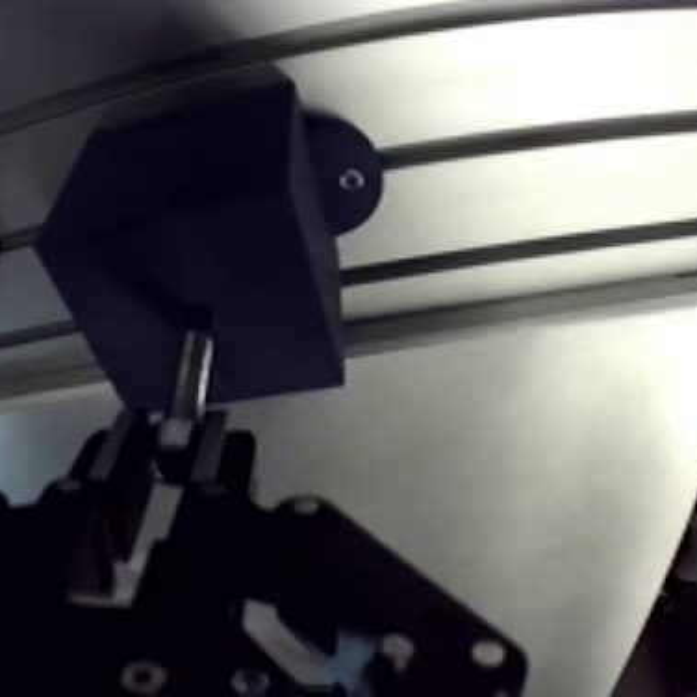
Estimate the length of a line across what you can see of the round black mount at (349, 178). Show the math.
Actual size ≈ 3.9 cm
Opposite edges: (334, 115), (361, 223)
Size in the image = √((361 − 334)² + (223 − 115)²) = 111 px
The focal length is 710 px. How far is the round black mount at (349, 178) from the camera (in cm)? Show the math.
Depth = focal length × actual size / size in the image = 710 × 3.9 / 111 = 24.9 cm
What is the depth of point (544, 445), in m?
0.339
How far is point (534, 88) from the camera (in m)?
0.221
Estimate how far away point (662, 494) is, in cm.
36.9
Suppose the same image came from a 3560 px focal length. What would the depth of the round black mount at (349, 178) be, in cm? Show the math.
Depth = focal length × actual size / size in the image = 3560 × 3.9 / 111 = 125.1 cm
